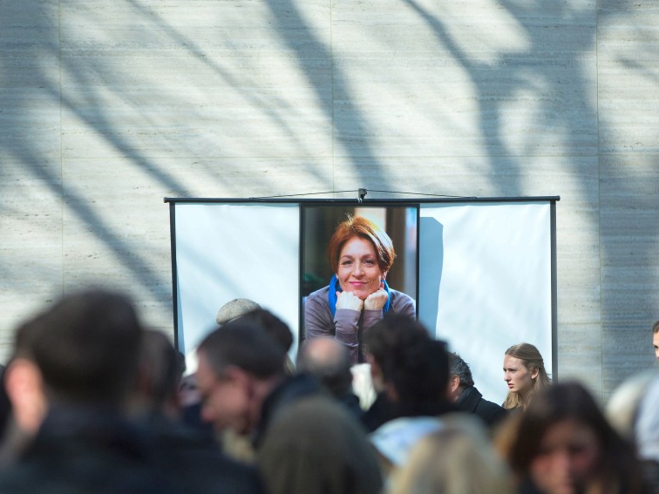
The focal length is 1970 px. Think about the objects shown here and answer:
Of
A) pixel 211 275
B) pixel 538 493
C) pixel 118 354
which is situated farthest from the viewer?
pixel 211 275

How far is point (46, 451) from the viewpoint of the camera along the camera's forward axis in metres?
3.36

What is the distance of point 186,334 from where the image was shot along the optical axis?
1359 cm

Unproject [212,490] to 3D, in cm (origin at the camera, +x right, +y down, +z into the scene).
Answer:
(-23, 47, 384)

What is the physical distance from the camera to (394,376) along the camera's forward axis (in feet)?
20.9

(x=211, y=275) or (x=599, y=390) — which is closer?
(x=211, y=275)

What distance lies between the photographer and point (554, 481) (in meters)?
5.28

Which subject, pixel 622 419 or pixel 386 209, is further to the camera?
pixel 386 209

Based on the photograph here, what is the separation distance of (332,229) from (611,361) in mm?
3569

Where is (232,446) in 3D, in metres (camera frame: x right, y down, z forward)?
(-0.29, 0.60, 5.94)

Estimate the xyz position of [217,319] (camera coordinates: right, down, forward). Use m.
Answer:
(-0.61, 0.40, 10.81)

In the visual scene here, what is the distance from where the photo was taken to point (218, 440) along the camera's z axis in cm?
453

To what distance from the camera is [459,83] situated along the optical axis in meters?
16.4

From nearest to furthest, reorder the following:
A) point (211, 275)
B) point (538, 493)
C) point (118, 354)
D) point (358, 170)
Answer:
point (118, 354) → point (538, 493) → point (211, 275) → point (358, 170)

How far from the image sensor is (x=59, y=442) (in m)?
3.35

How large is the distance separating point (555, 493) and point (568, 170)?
11427 millimetres

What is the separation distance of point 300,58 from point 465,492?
12724 millimetres

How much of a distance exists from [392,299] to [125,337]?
10593mm

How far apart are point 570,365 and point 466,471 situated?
1274cm

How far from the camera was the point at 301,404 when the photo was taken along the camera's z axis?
5.00 m

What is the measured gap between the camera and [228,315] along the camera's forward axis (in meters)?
10.5

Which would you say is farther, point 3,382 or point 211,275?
point 211,275

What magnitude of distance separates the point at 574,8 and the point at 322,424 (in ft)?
40.0
